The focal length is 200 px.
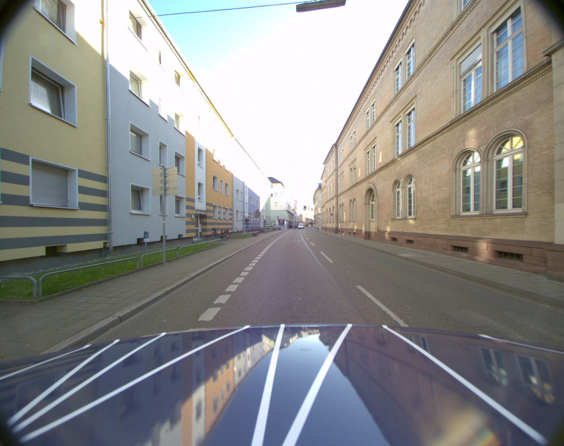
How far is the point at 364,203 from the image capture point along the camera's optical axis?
1943 centimetres

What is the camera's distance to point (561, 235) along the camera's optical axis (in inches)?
193

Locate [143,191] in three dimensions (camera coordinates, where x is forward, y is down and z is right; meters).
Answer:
(10.08, -1.73, -7.10)

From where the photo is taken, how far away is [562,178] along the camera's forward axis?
16.0ft

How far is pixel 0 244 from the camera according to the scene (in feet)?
16.0

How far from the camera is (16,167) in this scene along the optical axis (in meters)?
5.15

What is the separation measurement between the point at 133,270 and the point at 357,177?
2118 centimetres

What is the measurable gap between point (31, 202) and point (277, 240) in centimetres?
1561

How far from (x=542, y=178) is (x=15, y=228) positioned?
14.3 m

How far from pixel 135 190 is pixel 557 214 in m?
14.9

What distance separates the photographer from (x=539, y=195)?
5672 mm

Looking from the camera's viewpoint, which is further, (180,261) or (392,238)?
(392,238)

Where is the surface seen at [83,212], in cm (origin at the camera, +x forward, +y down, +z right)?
(694, -43, -698)

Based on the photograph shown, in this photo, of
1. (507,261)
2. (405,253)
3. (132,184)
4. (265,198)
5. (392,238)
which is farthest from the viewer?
(265,198)

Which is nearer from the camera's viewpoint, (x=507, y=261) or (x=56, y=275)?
(x=56, y=275)

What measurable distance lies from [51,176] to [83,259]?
9.43 ft

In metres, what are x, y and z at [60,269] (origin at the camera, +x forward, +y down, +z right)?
(6.29, 1.42, -7.07)

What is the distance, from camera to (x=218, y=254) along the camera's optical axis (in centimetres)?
1037

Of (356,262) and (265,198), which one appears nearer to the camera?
(356,262)

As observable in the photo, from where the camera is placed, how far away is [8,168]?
5.01 meters

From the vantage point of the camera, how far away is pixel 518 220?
617cm

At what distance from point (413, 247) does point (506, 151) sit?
5.95m

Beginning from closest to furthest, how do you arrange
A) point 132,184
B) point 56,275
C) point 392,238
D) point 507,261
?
1. point 56,275
2. point 507,261
3. point 132,184
4. point 392,238
